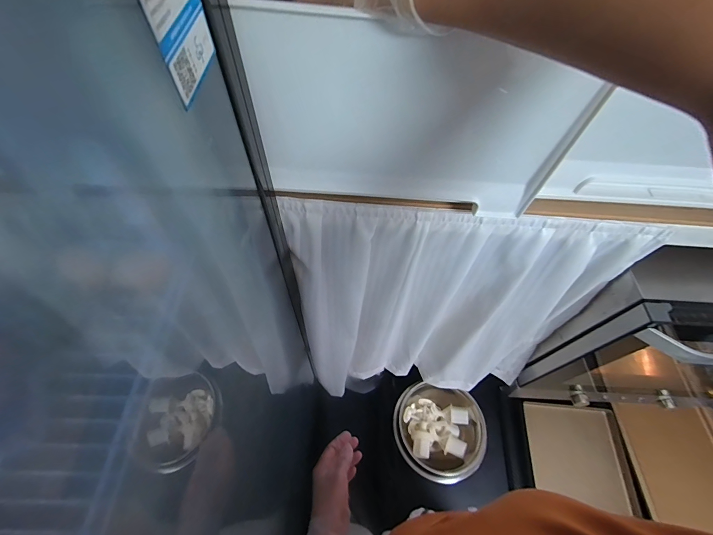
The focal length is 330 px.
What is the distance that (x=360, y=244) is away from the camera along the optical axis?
51.0cm

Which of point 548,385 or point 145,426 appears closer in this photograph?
point 145,426

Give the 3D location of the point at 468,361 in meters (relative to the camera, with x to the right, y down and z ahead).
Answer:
(0.274, 0.230, 0.816)

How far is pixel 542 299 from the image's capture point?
60.5cm

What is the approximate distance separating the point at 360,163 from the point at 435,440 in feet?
2.884

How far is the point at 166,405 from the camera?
2.758 feet

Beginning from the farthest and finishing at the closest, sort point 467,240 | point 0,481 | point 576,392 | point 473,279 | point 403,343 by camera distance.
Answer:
point 576,392 > point 403,343 > point 473,279 > point 467,240 > point 0,481

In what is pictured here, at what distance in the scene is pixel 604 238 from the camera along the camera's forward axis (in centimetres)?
49.4

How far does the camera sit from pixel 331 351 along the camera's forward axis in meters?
0.727

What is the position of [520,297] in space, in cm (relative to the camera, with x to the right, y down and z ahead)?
(29.7, 5.4, 60.2)

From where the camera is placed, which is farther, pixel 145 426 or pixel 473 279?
pixel 145 426

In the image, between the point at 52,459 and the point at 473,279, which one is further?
the point at 473,279

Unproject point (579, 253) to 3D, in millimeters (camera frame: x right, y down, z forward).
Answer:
(345, -21, 514)

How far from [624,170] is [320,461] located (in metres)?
0.597

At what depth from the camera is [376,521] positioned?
1152mm

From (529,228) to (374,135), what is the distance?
0.275m

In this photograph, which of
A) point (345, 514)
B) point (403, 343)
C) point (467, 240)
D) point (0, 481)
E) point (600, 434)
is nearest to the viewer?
point (0, 481)

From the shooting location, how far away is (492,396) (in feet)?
3.648

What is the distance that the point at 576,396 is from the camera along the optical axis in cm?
91.5

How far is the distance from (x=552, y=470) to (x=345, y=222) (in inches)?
38.61

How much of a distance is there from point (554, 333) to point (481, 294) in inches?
10.59

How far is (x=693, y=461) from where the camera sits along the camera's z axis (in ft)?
3.311

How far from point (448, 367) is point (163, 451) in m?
0.735
